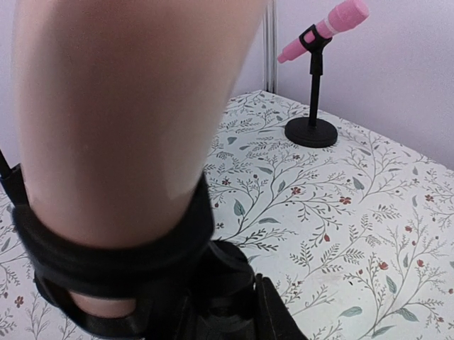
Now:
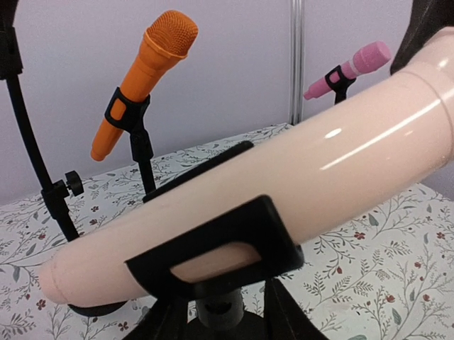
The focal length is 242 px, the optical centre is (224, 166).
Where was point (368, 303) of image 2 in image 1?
[360, 272]
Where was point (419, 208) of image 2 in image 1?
[405, 170]
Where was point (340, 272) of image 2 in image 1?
[328, 240]
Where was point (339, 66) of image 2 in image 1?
[314, 26]
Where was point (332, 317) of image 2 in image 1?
[323, 289]
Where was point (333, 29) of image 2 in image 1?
out of view
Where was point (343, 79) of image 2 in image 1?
[319, 39]
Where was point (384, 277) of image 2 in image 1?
[375, 243]
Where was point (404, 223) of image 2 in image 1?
[391, 186]
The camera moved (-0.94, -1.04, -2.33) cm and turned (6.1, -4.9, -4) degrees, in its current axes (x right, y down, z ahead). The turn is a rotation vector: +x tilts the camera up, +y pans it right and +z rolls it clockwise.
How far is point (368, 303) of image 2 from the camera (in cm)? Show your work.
In image 1: (360, 272)
Lens distortion: too large to triangulate
Depth by eye ≈ 21.8 cm
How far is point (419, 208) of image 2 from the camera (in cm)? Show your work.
In image 1: (405, 170)
Lens distortion: too large to triangulate
Depth by eye ≈ 34.8 cm
